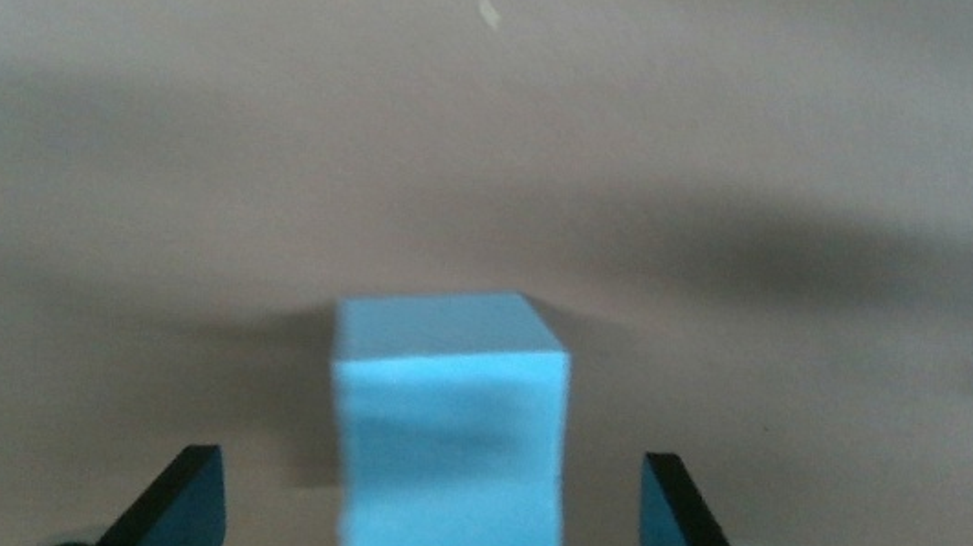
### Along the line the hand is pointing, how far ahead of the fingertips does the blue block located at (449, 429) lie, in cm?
It's 1.9 cm.

